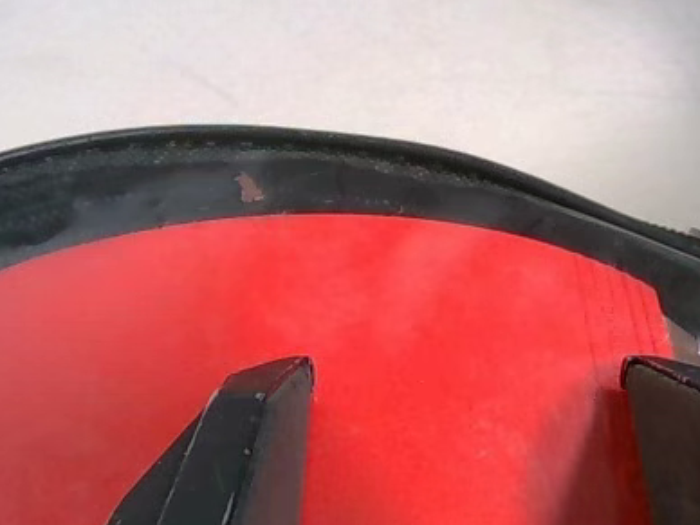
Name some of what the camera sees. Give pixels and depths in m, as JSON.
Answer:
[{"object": "case", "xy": [430, 318], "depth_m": 0.116}]

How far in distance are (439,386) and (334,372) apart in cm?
1.6

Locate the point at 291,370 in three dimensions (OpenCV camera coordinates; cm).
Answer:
(-0.8, 1.5, 9.7)

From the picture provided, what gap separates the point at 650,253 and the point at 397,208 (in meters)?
0.045

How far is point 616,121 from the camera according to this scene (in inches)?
7.16

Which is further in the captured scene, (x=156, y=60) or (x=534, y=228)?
(x=156, y=60)

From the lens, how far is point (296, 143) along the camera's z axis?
13.4cm

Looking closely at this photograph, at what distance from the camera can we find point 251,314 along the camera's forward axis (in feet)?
0.389

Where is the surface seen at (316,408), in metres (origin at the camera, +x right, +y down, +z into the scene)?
(-0.005, 0.022, 0.106)

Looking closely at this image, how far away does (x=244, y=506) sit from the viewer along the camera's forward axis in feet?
0.214

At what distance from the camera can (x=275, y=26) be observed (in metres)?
0.213

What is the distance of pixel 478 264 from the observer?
4.79 inches

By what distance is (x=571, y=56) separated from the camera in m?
0.199

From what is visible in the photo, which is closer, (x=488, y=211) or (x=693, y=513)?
(x=693, y=513)

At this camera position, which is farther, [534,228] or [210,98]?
[210,98]

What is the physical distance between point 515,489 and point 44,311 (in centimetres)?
8.1

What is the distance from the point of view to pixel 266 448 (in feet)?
0.244

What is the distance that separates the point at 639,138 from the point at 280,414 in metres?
0.133
